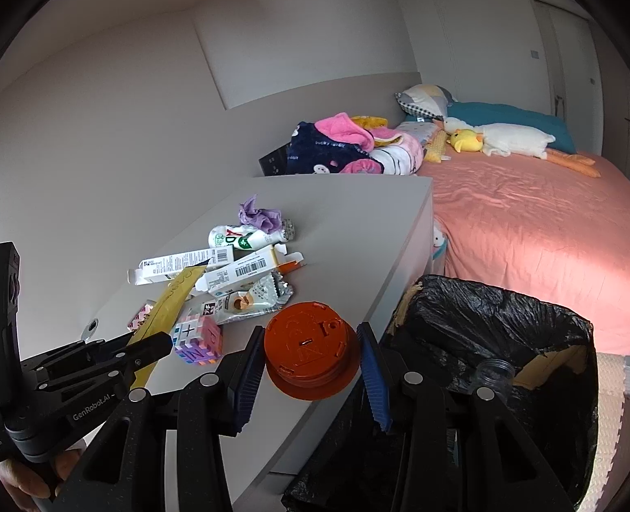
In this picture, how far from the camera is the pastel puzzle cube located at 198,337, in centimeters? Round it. about 22cm
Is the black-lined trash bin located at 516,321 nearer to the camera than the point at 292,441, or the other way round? the point at 292,441
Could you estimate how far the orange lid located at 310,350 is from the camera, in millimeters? about 96mm
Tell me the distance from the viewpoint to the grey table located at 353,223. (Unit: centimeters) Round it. about 36cm
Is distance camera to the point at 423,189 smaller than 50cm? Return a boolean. true
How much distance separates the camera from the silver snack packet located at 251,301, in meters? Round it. about 0.28m
